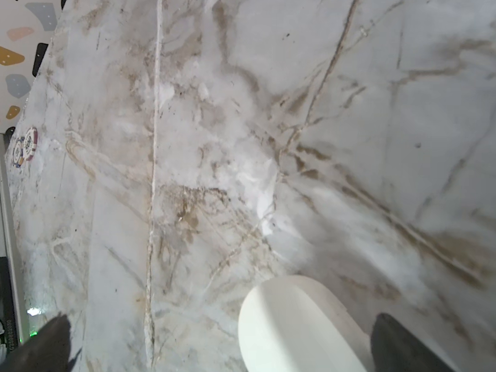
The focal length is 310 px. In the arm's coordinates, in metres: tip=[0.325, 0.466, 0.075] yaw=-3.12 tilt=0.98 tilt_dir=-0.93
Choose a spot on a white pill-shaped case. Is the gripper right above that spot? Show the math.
White pill-shaped case: pixel (300, 361)
Where the gripper would land: (266, 319)
Offset right in the picture ≈ 0.013 m
Offset up in the picture ≈ -0.010 m
Picture right, in the arm's axes = (cos(yaw), sin(yaw)) = (cos(-3.12), sin(-3.12)) = (-1.000, -0.022)
Picture up, in the arm's axes = (-sin(yaw), cos(yaw)) = (0.022, -1.000)
Move = offset right · picture right + offset up · picture up = 0.013 · (-1.000, -0.022) + (-0.010) · (0.022, -1.000) = (-0.013, 0.010) m
Goal = tip + move = (0.325, 0.466) + (-0.013, 0.010) = (0.312, 0.476) m
Length of the move = √((-0.013)² + 0.010²) = 0.016 m
Lined up (within 0.02 m)? 0.016 < 0.02, so yes
